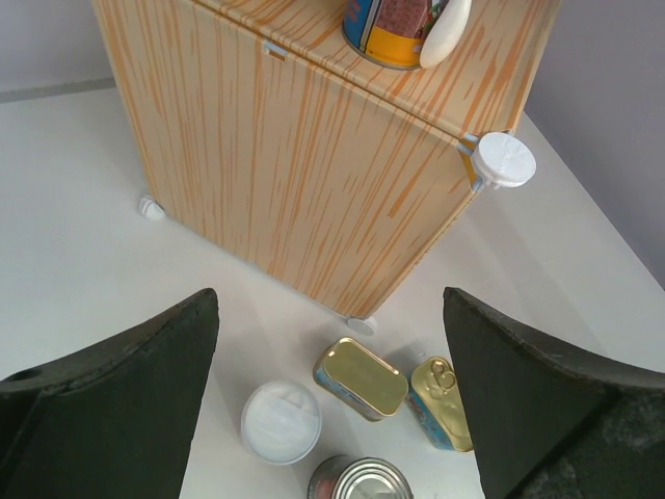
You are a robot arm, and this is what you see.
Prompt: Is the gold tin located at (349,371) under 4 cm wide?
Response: No

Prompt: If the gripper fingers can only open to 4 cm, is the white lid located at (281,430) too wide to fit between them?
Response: Yes

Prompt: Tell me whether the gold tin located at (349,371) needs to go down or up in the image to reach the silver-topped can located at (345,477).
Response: down

